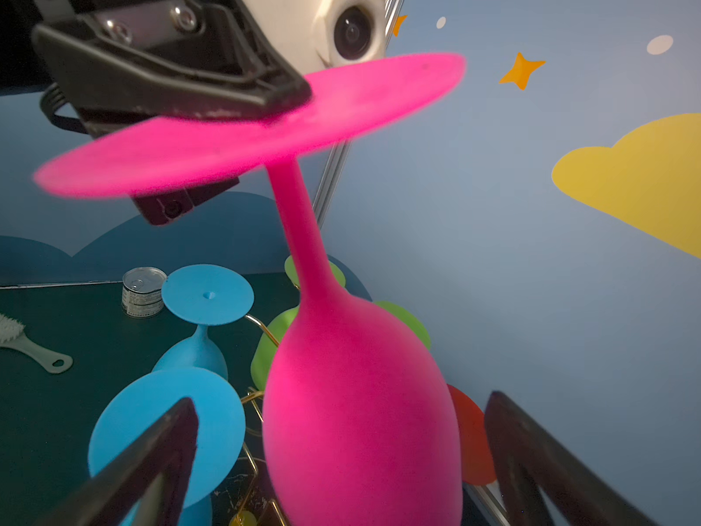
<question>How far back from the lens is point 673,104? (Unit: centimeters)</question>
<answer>About 36.3 centimeters from the camera.</answer>
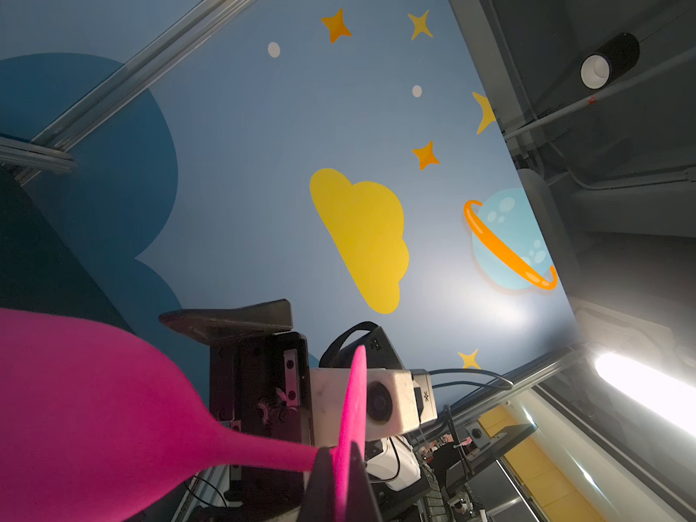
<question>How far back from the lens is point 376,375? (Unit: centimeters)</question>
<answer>About 17.4 centimeters from the camera.</answer>
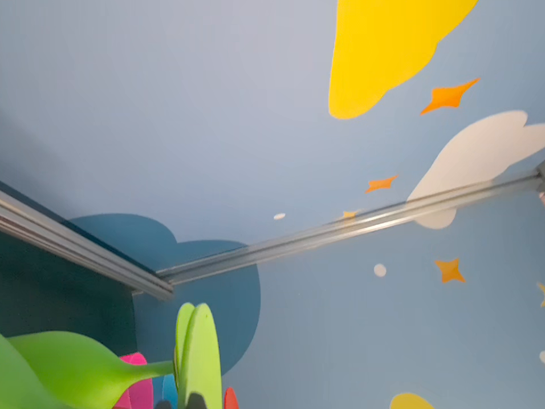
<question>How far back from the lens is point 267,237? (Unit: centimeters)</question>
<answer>About 93.2 centimeters from the camera.</answer>
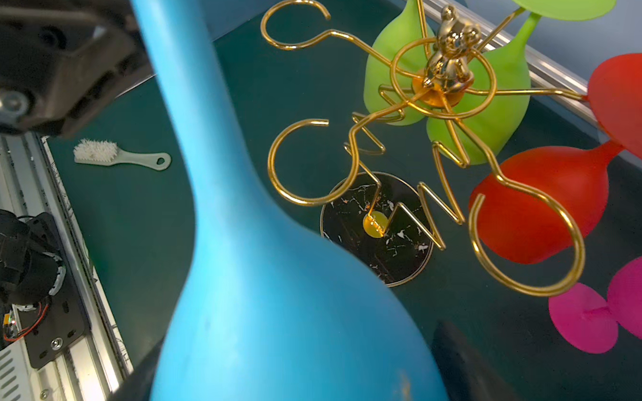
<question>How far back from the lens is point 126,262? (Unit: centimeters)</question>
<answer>About 46.5 centimeters from the camera.</answer>
